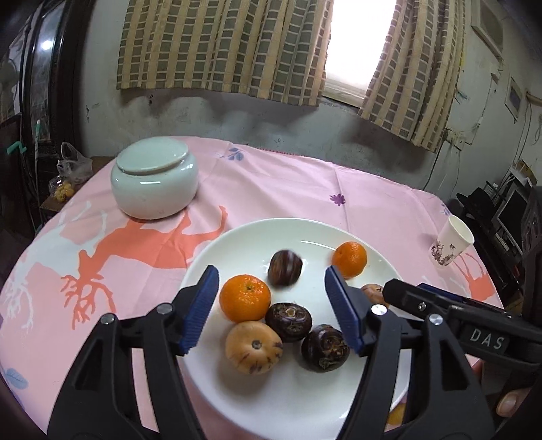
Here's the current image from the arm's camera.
- The camera defines the axes x forward, y left, z up. What's the position of the pale lidded jar relative to it in centimeters?
= 22.6, 14.3, 3.7
